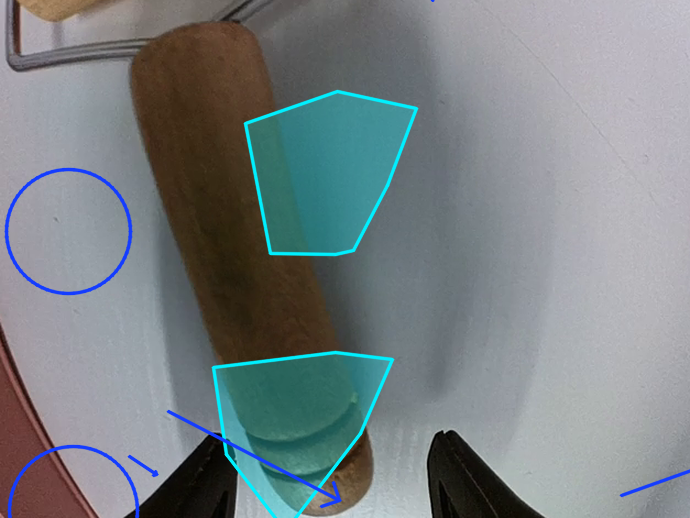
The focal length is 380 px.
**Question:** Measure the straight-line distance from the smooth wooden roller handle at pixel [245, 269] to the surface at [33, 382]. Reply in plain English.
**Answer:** 11 cm or so.

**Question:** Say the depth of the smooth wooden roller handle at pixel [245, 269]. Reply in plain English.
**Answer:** It's roughly 8 cm from the lens.

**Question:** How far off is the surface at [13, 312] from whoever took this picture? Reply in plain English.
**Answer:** Looks like 10 cm.

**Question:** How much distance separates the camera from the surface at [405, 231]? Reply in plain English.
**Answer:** Around 9 cm.

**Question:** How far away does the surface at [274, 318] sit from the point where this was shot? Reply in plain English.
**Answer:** That's 8 cm.

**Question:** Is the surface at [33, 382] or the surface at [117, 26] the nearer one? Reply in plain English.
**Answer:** It's the surface at [117, 26].

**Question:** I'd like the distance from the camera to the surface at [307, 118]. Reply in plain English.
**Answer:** Roughly 9 cm from the viewpoint.

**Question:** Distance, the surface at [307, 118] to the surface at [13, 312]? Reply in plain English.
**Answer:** Approximately 12 cm.

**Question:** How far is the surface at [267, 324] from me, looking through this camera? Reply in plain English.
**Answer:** Roughly 8 cm from the viewpoint.

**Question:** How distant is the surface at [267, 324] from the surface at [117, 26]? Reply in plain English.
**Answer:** roughly 10 cm

